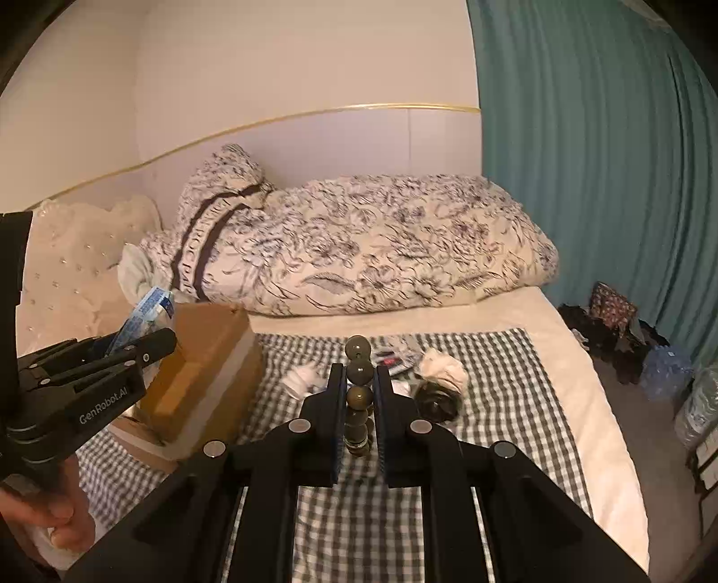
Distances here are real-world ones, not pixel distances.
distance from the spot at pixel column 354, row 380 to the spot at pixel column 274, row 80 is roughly 149.7 cm
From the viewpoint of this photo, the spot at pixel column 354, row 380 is 11.1 cm away.
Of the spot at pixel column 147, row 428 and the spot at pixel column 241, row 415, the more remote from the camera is the spot at pixel column 241, row 415.
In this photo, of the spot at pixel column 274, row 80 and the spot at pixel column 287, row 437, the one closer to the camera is the spot at pixel column 287, row 437.
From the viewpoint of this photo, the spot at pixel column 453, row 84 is 90.9 cm away.
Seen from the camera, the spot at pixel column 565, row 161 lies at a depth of 99.0 cm.
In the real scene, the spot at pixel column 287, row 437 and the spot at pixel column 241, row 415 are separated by 39.2 cm, point to point.
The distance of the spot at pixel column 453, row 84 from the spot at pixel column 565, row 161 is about 69.0 cm.
